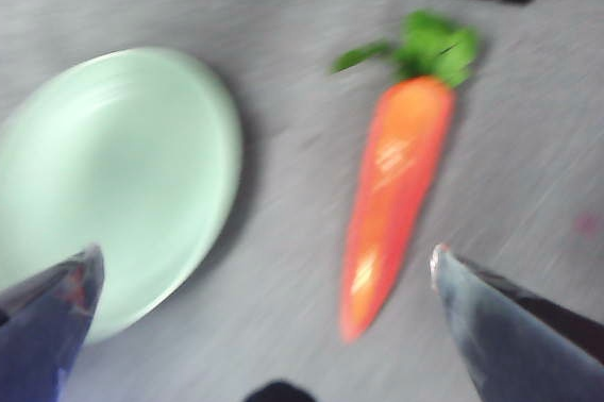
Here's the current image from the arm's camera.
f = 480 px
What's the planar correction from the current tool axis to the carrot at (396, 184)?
Right 6.7 centimeters, down 3.0 centimeters
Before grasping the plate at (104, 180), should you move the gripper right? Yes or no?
No
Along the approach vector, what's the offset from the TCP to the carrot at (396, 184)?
12.1 centimeters
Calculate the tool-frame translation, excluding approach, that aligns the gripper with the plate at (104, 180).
Left 12.2 centimeters, down 6.4 centimeters
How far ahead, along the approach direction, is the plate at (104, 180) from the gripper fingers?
20.8 centimeters
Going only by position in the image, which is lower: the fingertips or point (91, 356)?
Point (91, 356)
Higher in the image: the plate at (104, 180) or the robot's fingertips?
The plate at (104, 180)
